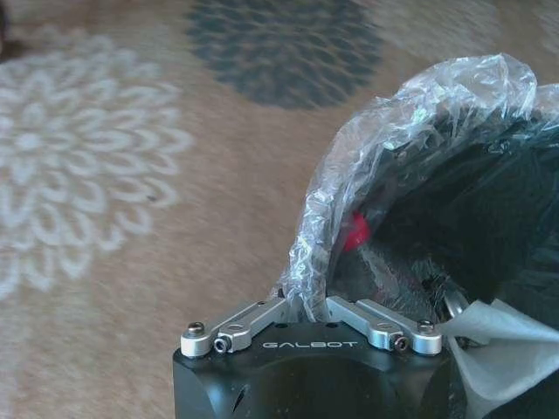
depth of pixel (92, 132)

Roughly 0.521 metres.

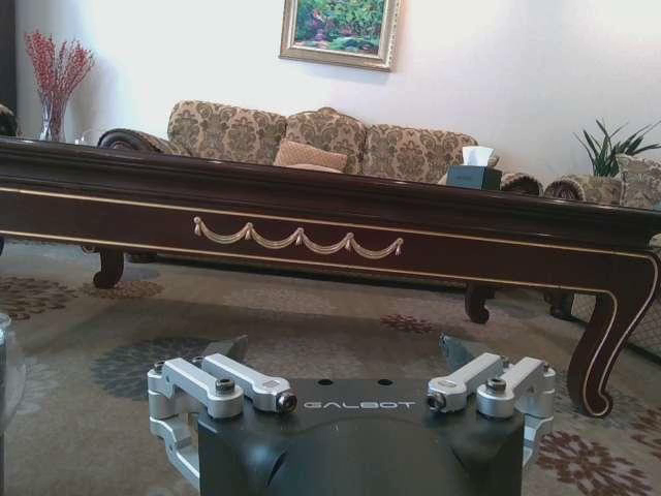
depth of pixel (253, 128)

Roughly 2.635 metres.

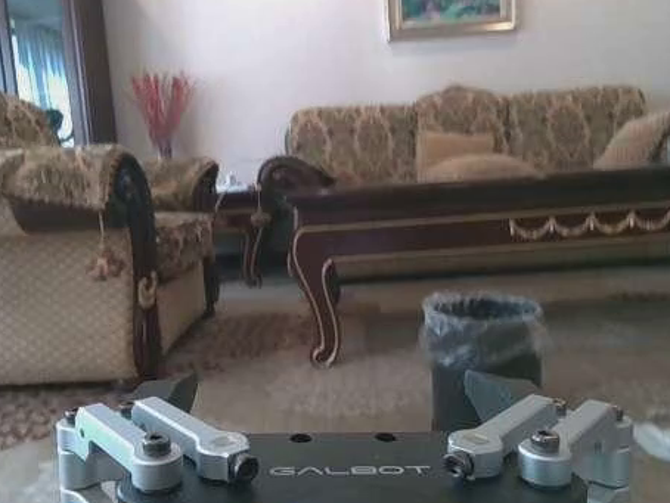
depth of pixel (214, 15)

Roughly 3.667 metres.

